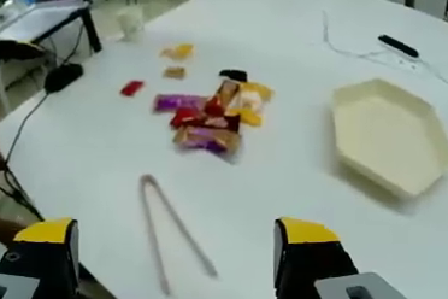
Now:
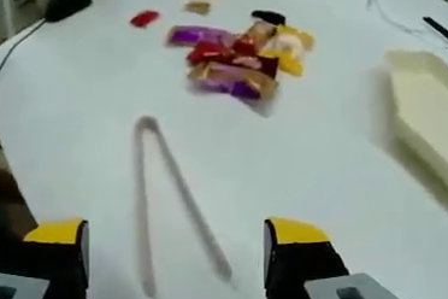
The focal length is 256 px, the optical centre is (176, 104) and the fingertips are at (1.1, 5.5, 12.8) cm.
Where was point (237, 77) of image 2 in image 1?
[208, 138]
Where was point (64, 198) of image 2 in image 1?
[94, 242]
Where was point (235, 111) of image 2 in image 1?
[210, 163]
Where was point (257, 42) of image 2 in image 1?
[223, 103]
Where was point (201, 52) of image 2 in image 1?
[180, 117]
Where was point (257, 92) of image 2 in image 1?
[224, 147]
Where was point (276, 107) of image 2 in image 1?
[241, 157]
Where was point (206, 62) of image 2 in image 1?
[185, 126]
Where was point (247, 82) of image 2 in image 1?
[216, 141]
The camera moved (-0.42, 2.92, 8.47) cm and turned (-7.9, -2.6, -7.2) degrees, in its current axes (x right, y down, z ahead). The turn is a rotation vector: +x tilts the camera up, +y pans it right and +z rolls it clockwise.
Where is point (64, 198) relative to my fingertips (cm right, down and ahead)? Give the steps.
In image 1: (94, 242)
Lens distortion: too large to triangulate
Depth: about 18.0 cm
Right of the camera: about -9.0 cm
Down from the camera: about 7.5 cm
Offset = (right, down, depth) - fingertips = (-9.0, 7.5, 18.0) - (1.1, 5.5, 12.8) = (-10.1, 2.0, 5.2) cm
Is that point where the fingertips would close? no
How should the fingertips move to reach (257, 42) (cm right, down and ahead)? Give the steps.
In image 1: (223, 103)
Lens distortion: too large to triangulate
Depth: about 28.0 cm
Right of the camera: about 9.3 cm
Down from the camera: about -7.1 cm
Offset = (right, down, depth) - fingertips = (9.3, -7.1, 28.0) - (1.1, 5.5, 12.8) = (8.2, -12.6, 15.2) cm
Is that point where the fingertips would close? no
